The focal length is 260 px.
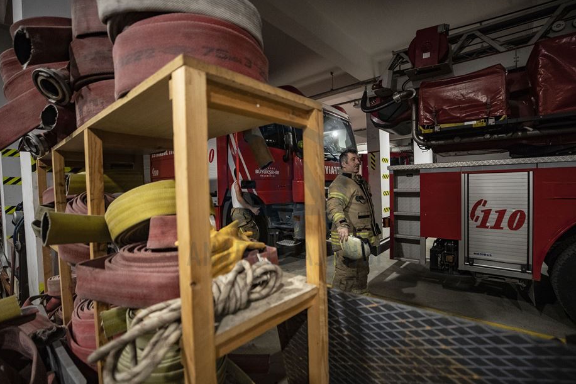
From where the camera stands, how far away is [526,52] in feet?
9.60

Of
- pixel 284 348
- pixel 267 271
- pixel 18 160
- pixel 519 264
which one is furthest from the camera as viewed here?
pixel 18 160

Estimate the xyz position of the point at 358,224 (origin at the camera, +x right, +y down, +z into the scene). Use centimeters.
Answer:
(80, 37, 302)

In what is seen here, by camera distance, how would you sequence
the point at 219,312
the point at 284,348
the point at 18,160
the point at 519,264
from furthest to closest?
the point at 18,160 > the point at 519,264 > the point at 284,348 > the point at 219,312

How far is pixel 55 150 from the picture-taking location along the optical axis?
1.53m

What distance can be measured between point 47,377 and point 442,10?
6512 millimetres

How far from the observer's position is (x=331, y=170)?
4819mm

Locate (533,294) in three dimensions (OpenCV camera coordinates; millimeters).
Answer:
(2463, 1031, 2688)

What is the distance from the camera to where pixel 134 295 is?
692mm

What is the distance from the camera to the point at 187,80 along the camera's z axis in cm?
56

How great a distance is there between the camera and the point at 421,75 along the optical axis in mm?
3404

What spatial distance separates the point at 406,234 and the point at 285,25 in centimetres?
365

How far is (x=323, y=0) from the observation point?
4347 millimetres

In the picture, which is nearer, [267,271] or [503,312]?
[267,271]

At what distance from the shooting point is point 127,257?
0.81m

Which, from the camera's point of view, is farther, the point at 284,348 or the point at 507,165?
the point at 507,165

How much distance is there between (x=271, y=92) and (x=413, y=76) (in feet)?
11.2

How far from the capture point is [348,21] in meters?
4.98

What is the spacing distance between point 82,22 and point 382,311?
1.63m

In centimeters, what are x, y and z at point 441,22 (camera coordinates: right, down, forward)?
(288, -319, 507)

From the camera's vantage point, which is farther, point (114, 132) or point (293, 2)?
point (293, 2)

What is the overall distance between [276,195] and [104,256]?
11.1 ft

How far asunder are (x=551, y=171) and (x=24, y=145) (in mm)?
4260
